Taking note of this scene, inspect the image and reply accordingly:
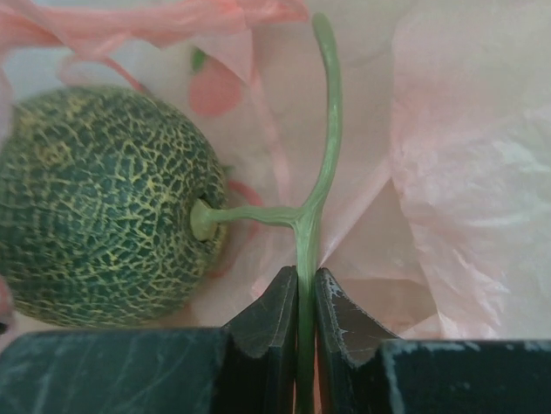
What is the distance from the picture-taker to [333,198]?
0.723 ft

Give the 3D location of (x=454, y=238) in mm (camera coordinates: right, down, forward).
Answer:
(94, 16, 189)

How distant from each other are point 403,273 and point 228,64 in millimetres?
184

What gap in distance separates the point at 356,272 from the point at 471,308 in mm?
61

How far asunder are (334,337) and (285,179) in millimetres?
166

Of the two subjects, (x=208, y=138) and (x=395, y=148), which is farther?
(x=208, y=138)

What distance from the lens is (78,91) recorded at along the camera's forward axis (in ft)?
0.552

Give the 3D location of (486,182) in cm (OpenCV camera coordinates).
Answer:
(10.9, -1.2, 18.5)

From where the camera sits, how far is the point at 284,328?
8.4 centimetres

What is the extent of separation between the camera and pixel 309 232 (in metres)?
0.139

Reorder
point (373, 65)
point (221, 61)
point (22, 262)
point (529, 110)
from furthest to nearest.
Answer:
point (221, 61) > point (373, 65) > point (529, 110) > point (22, 262)

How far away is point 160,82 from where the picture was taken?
28.8 cm

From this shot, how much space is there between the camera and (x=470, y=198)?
0.186 m

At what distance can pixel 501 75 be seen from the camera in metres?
0.194

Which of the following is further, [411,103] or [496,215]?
[411,103]

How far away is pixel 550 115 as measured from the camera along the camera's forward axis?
0.178m

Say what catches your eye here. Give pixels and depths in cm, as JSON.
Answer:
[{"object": "netted dark green melon", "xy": [96, 207], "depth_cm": 15.4}]

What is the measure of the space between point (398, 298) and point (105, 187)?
0.149 meters
